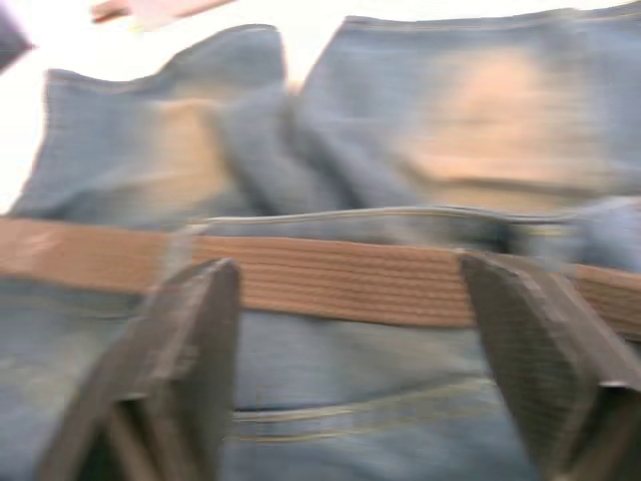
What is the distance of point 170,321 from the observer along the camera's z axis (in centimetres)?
6.5

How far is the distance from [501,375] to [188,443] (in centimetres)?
6.2

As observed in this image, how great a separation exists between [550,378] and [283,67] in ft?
0.954

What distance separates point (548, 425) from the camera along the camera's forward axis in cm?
6.5

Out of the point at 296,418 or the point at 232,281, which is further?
the point at 296,418

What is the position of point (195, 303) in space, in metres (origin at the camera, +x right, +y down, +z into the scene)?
(-0.022, 0.012, 0.069)

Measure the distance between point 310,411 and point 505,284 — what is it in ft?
0.306

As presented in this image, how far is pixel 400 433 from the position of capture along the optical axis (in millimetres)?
132

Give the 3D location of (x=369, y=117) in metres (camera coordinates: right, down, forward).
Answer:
(0.030, -0.070, 0.236)

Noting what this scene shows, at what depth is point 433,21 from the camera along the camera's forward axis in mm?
309

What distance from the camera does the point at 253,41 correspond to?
1.068ft

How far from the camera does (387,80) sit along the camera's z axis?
0.264 m

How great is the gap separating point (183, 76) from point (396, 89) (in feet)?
0.607

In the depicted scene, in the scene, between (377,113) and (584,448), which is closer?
(584,448)

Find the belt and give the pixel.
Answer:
(332, 278)

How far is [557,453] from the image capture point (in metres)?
0.063

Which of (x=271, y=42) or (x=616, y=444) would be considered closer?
(x=616, y=444)

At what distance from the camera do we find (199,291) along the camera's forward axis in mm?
73
